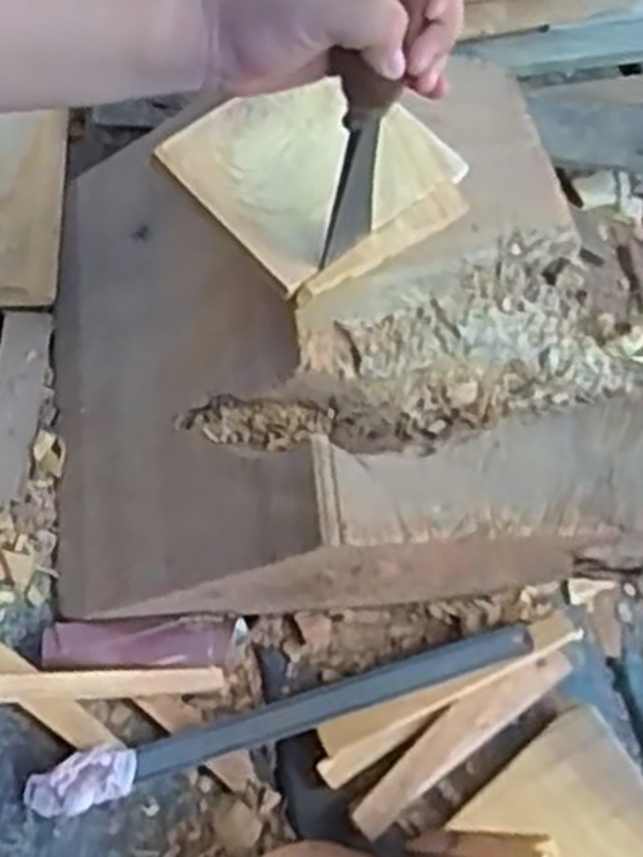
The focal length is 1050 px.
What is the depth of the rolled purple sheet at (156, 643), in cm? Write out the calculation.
Endpoints: (40, 644), (244, 642)
Physical span ≈ 12.6 cm
Span in the image = sqrt((244 - 40)^2 + (644 - 642)^2) = 204 px
Depth = focal length * physical span / span in the image = 1050 * 12.6 / 204 = 64.9 cm
